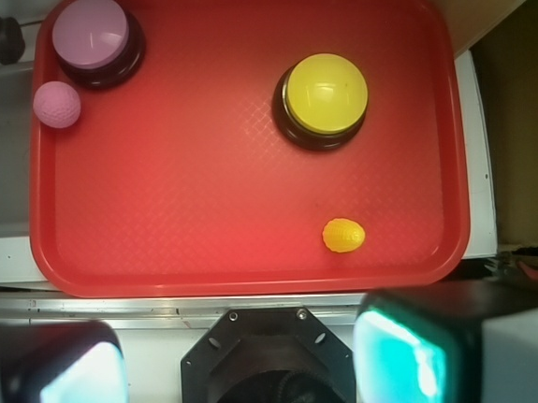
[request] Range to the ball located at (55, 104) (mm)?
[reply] 260 millimetres or so.
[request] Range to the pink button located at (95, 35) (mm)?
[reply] 263 millimetres or so.
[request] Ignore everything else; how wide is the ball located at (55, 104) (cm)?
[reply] 4.1 centimetres or so.
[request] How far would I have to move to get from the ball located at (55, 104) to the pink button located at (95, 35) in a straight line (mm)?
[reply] approx 72 millimetres
